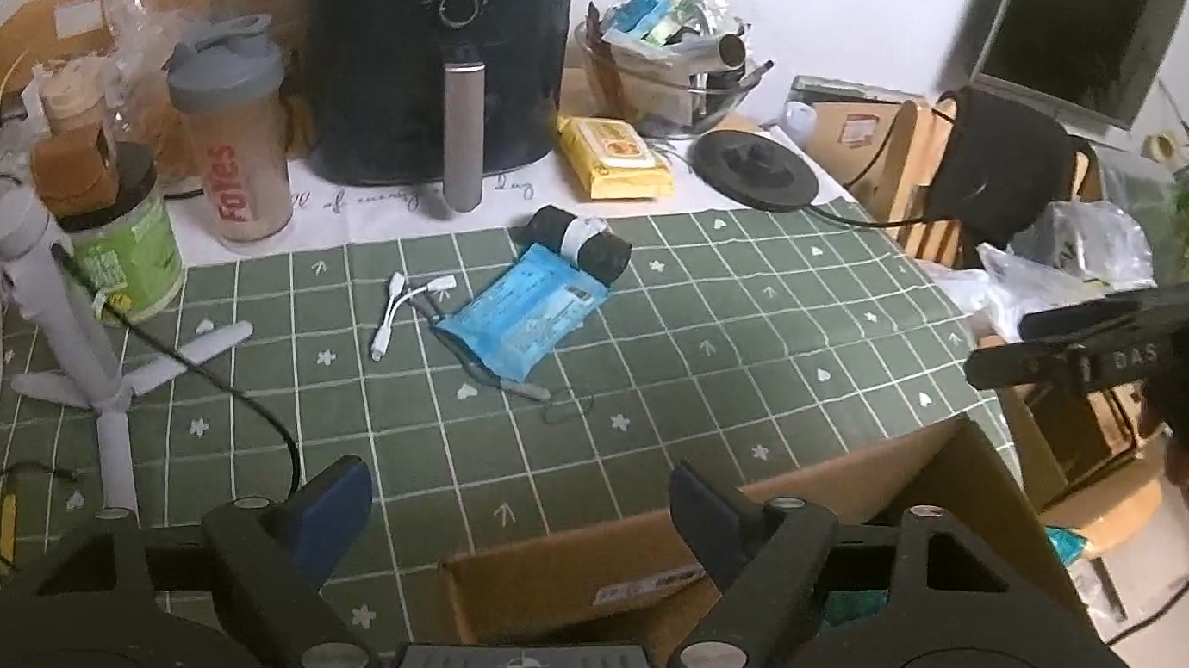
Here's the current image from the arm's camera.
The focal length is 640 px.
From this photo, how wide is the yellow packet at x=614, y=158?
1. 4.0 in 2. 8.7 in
1.
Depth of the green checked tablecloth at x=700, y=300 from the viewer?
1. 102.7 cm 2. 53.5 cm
2.
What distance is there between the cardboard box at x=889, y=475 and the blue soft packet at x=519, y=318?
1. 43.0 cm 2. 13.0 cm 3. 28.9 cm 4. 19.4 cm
3.
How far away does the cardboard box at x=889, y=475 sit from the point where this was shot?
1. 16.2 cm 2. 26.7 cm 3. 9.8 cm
2.
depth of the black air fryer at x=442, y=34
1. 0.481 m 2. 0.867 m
1.
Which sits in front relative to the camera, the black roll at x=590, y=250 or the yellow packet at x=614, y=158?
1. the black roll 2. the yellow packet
1.
